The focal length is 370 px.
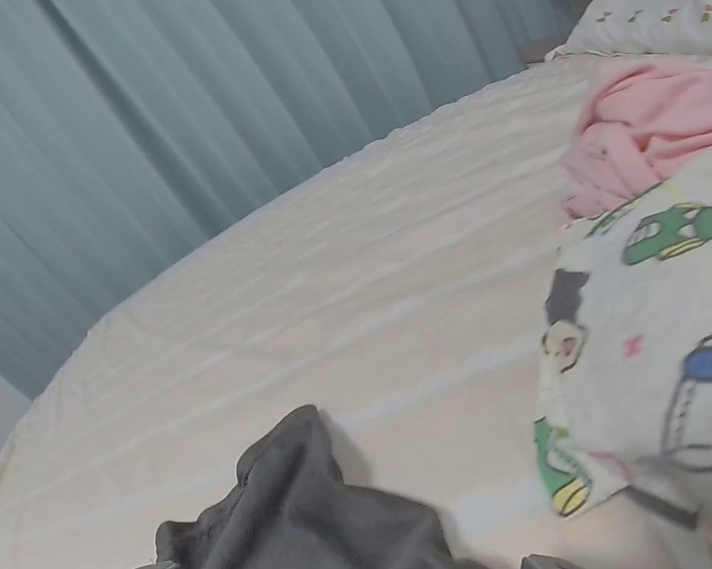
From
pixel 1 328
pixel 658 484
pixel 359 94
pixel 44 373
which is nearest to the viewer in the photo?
pixel 658 484

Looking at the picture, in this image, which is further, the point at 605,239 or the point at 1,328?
the point at 1,328

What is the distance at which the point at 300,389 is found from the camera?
0.805ft

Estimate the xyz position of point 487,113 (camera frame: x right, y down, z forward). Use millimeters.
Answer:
(233, -313, 649)

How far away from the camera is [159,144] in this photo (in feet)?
4.02

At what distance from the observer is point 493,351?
190mm

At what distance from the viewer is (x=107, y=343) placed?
767mm

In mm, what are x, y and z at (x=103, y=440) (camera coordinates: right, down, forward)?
(-295, 166, 350)

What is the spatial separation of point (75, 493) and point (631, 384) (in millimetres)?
464

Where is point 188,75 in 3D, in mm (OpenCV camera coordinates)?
(-529, -714, 1130)

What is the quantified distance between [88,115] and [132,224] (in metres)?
0.45

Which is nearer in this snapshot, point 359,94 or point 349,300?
point 349,300

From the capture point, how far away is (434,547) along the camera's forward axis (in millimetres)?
99

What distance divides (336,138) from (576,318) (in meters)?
1.25

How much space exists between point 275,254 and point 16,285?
1770 millimetres

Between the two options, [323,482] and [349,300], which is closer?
[323,482]

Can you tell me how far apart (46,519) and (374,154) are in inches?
33.42

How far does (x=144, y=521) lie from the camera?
0.671ft

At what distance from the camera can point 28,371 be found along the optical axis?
169.6 cm

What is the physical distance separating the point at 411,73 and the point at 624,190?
115.7 centimetres

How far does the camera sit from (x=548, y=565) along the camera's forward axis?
6.7 cm

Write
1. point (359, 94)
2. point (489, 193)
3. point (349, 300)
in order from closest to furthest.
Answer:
point (349, 300) < point (489, 193) < point (359, 94)

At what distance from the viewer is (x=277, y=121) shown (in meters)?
1.22
